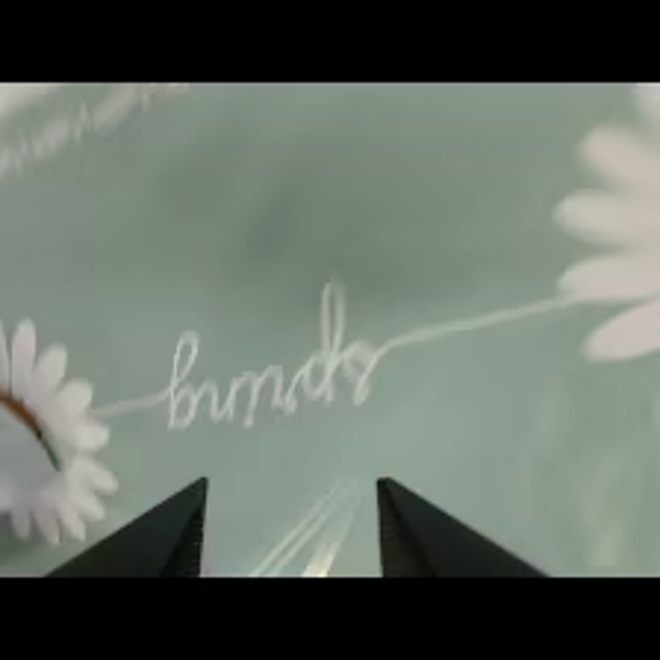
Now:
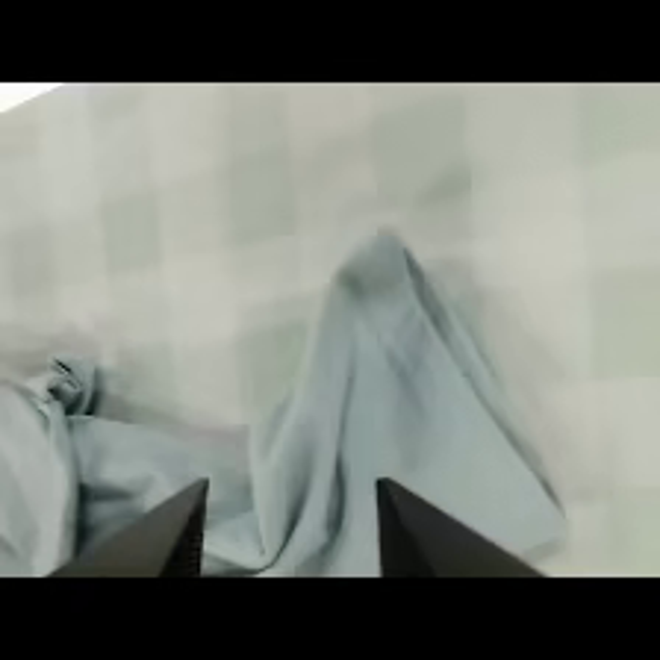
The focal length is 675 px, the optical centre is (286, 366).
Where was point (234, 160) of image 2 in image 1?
out of view
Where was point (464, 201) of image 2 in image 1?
out of view
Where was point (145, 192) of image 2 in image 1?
out of view
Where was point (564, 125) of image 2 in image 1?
out of view
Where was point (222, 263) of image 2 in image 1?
out of view
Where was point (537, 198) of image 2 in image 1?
out of view
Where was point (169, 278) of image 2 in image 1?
out of view
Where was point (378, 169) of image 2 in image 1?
out of view
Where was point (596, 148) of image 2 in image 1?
out of view
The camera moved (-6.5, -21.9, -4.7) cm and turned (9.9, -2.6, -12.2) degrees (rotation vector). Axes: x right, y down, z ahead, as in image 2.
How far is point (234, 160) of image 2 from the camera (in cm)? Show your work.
Match in image 1: out of view, so can't triangulate
Depth by eye ≈ 33.4 cm
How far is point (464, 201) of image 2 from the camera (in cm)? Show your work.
Match in image 1: out of view, so can't triangulate
Depth by eye ≈ 27.9 cm
